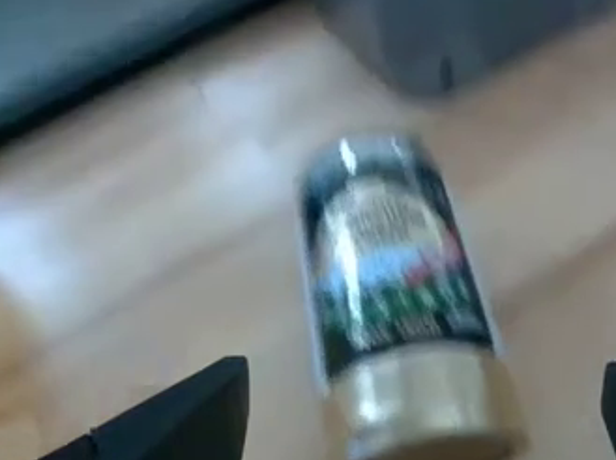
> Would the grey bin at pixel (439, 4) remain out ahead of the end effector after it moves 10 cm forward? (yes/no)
Yes.
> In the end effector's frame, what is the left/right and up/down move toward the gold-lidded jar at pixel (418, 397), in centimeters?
Right 0.2 cm; down 2.8 cm.
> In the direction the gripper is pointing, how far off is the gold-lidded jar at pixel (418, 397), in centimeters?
About 4.2 cm.
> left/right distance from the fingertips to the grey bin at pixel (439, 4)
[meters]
Right 0.016 m.
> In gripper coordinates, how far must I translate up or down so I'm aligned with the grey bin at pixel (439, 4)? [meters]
Up 0.076 m.
